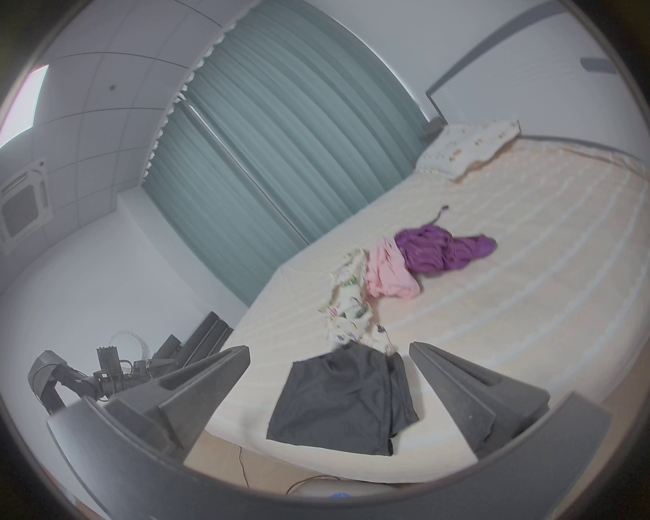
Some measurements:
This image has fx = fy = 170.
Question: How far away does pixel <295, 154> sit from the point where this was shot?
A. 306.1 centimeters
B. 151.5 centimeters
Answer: B

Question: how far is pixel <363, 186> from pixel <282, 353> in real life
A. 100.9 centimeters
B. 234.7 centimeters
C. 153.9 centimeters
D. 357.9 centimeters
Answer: C

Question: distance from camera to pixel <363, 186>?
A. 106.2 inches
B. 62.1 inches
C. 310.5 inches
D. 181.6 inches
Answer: B

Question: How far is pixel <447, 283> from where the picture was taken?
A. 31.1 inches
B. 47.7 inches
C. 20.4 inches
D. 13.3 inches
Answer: D

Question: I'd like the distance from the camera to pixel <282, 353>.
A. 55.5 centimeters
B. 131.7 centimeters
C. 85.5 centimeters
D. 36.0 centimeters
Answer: A

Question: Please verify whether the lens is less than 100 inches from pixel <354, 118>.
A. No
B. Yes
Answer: B

